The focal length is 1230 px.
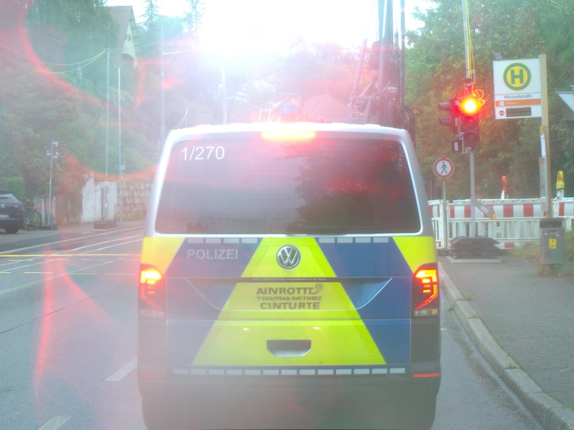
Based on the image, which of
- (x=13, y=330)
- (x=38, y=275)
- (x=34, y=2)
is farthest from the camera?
(x=34, y=2)

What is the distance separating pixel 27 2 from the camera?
48.7 m

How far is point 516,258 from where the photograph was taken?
2344 cm

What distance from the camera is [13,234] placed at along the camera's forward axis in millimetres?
34945

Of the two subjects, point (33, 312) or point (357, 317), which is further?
point (33, 312)

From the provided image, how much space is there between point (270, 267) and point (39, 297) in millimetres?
10599

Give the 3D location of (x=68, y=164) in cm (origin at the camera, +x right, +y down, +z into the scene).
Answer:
(-769, -177, 4337)

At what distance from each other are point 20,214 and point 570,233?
21.8 meters

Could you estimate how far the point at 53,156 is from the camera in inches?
1690

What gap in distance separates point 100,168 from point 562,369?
1490 inches

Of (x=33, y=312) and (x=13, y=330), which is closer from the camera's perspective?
(x=13, y=330)

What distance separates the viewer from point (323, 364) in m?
6.98

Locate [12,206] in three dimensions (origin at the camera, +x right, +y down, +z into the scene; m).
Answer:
(-8.21, -0.27, 36.77)

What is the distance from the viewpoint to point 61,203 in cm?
4056

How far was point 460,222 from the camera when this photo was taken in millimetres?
24125

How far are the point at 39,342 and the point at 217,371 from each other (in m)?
5.74

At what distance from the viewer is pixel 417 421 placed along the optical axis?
23.7 feet

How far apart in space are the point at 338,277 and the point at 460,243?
52.1 feet

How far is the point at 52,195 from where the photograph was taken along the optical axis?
4067 cm

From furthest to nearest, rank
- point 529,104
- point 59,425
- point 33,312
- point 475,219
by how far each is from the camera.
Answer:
point 475,219 → point 529,104 → point 33,312 → point 59,425

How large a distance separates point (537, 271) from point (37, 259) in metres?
10.3

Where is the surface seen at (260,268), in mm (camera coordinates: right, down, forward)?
(-148, 306, 6993)

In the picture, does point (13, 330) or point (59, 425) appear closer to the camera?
point (59, 425)
